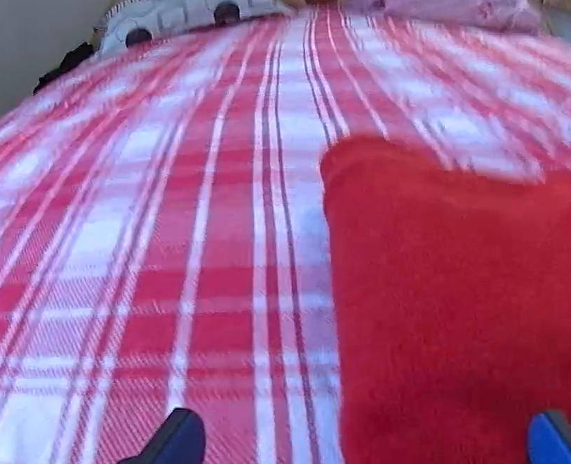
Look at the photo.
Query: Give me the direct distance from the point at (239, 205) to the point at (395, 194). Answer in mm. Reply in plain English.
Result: From the point at (239, 205) to the point at (395, 194) it is 140 mm.
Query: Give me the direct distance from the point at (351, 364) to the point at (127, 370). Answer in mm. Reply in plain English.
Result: From the point at (351, 364) to the point at (127, 370) it is 120 mm.
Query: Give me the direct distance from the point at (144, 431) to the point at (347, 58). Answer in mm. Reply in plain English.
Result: From the point at (144, 431) to the point at (347, 58) it is 700 mm.
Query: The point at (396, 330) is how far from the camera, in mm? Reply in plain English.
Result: Looking through the camera, the point at (396, 330) is about 141 mm away.
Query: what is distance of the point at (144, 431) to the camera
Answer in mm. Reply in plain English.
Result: The camera is separated from the point at (144, 431) by 170 mm.
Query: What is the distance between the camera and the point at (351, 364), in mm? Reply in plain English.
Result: The camera's distance to the point at (351, 364) comes out to 143 mm.
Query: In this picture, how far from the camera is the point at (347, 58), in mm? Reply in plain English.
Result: The picture puts the point at (347, 58) at a depth of 723 mm.
